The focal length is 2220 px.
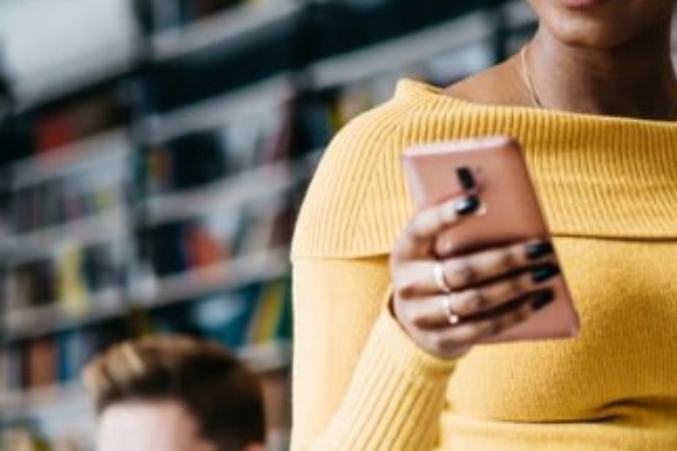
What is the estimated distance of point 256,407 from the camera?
3081 mm

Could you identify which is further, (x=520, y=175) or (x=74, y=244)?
(x=74, y=244)

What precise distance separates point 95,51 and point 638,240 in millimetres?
6161

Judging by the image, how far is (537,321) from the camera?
1122 mm

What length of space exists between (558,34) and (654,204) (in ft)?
0.39

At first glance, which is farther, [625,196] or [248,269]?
[248,269]

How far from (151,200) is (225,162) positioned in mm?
365

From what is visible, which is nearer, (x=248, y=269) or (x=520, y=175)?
(x=520, y=175)

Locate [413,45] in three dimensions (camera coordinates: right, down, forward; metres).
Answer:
(0.21, -0.49, 6.03)

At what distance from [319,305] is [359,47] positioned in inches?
198

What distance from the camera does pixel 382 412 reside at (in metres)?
1.20

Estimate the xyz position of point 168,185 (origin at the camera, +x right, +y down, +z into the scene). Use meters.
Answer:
(-0.54, -0.13, 7.04)

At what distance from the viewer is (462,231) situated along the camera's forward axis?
44.4 inches

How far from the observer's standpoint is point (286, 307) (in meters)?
6.40

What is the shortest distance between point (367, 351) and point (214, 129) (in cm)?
577

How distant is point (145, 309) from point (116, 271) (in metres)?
0.28

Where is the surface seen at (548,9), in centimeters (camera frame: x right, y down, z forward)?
(12, -13, 131)

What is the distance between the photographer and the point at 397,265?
3.82ft

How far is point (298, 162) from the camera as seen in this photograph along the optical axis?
6.43 meters

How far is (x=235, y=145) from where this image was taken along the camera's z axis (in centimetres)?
685

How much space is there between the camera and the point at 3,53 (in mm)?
7877
